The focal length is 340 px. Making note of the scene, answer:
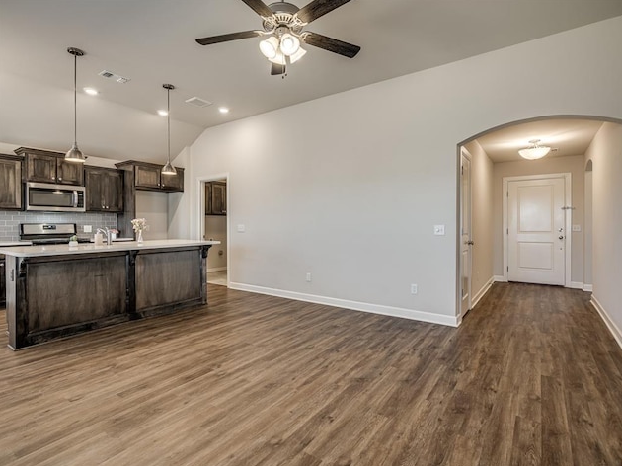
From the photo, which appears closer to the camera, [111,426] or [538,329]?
[111,426]

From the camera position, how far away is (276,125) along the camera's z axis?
5708 millimetres

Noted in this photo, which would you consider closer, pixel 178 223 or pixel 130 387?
pixel 130 387

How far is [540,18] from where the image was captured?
3108 millimetres

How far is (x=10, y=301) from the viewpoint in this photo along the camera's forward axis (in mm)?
3445

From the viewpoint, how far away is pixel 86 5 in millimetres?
2969

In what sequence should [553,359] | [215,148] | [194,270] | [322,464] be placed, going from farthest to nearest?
[215,148]
[194,270]
[553,359]
[322,464]

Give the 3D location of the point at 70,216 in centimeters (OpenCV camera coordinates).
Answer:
(-448, -30, 628)

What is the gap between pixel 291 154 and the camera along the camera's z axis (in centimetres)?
553

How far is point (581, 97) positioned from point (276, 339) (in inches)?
154

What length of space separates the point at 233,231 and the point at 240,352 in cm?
346

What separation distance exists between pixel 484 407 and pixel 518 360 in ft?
3.48

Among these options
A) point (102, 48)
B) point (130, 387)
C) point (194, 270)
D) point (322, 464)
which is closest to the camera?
point (322, 464)

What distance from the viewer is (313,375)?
279cm

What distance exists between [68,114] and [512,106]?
630 cm

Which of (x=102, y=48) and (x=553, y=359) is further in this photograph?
(x=102, y=48)

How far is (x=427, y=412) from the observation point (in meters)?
2.25

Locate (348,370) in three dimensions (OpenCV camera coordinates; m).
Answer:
(0.32, 1.19, 2.88)

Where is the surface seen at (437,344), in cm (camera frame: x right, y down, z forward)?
(133, 116, 350)

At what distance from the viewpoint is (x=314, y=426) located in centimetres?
210

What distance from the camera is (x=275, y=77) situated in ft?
14.5

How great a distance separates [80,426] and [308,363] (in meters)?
1.69

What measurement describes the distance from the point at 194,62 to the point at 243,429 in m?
3.91
